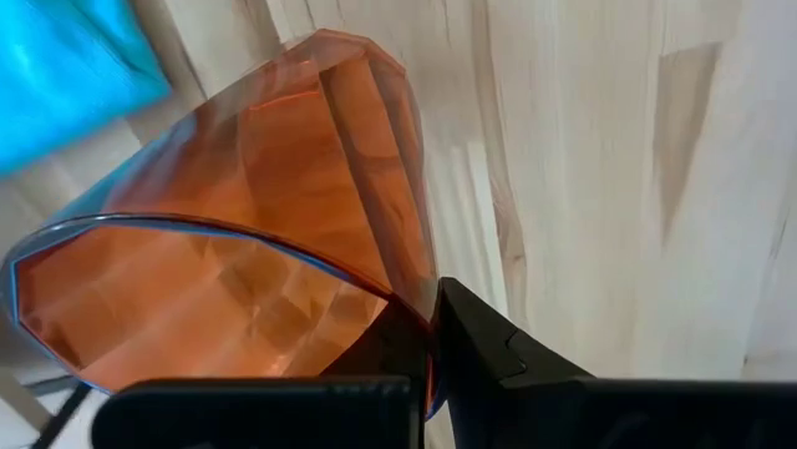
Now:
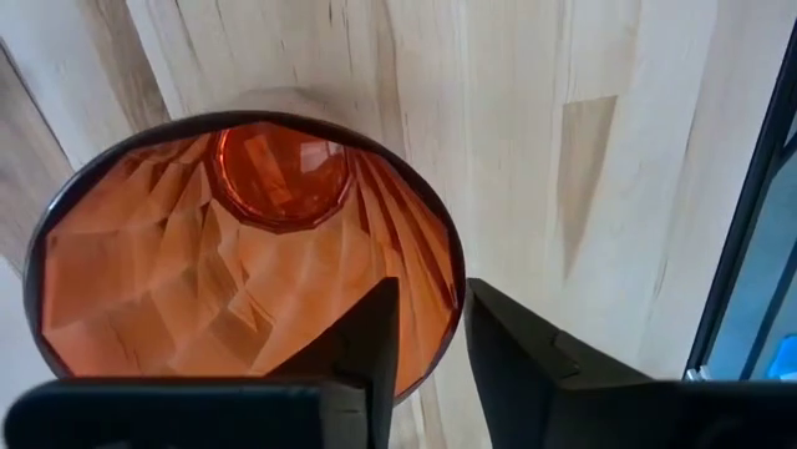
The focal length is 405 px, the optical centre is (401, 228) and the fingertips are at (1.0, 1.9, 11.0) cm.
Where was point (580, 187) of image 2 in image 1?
[679, 143]
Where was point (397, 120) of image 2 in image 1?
[493, 92]
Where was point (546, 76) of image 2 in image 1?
[639, 29]
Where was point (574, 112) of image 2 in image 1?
[671, 64]
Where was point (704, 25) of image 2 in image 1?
out of view
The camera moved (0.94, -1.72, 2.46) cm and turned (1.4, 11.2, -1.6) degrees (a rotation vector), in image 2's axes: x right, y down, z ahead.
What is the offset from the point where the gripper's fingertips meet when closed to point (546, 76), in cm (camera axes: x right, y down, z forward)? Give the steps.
In image 1: (639, 29)
Lens distortion: small, but there's too little parallax to triangulate reliably
Estimated depth ≈ 21.1 cm
Right of the camera = (x - centre x) * depth / focal length = (546 - 401) * 21.1 / 405 = 7.6 cm
Down from the camera = (y - centre y) * depth / focal length = (76 - 228) * 21.1 / 405 = -7.9 cm
From the fingertips = (right, down, depth) - fingertips = (7.6, -7.9, 21.1) - (1.0, 1.9, 11.0) = (6.6, -9.8, 10.1) cm
Would the fingertips close on that exact spot? no
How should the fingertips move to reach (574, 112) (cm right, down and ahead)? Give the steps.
In image 1: (671, 64)
Lens distortion: small, but there's too little parallax to triangulate reliably
Estimated depth ≈ 22.6 cm
Right of the camera = (x - centre x) * depth / focal length = (574 - 401) * 22.6 / 405 = 9.7 cm
Down from the camera = (y - centre y) * depth / focal length = (112 - 228) * 22.6 / 405 = -6.5 cm
From the fingertips = (right, down, depth) - fingertips = (9.7, -6.5, 22.6) - (1.0, 1.9, 11.0) = (8.7, -8.4, 11.6) cm
Would the fingertips close on that exact spot? no
